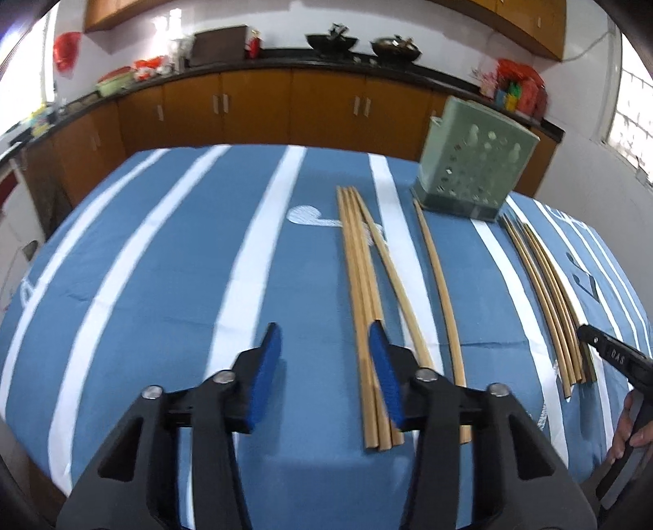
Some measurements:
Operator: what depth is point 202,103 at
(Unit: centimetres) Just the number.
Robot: 104.0
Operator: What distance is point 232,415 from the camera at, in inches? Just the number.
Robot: 2.4
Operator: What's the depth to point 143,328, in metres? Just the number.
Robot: 0.145
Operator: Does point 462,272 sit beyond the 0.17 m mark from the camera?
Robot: Yes
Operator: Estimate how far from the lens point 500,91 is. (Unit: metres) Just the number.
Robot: 1.224
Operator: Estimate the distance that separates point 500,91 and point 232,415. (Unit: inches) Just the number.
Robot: 89.1
